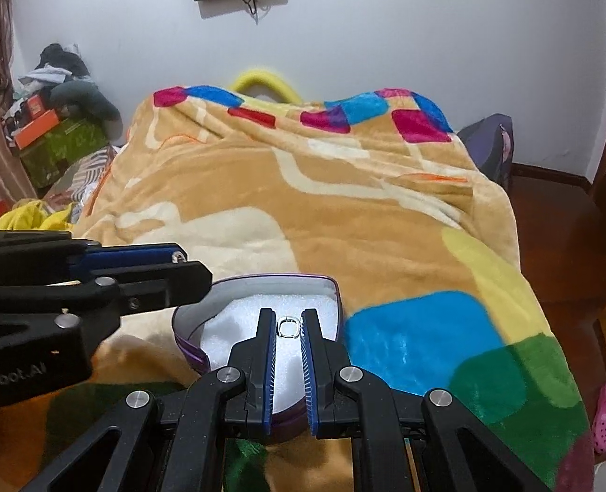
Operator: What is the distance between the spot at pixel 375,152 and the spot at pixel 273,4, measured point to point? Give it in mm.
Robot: around 1011 mm
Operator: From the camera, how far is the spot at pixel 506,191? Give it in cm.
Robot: around 109.7 cm
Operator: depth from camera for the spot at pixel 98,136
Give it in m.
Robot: around 1.368 m
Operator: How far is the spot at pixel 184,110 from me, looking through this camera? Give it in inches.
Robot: around 21.3 in
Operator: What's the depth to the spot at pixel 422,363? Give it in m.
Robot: around 0.152 m
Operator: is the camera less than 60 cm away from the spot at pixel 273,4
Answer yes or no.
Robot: no
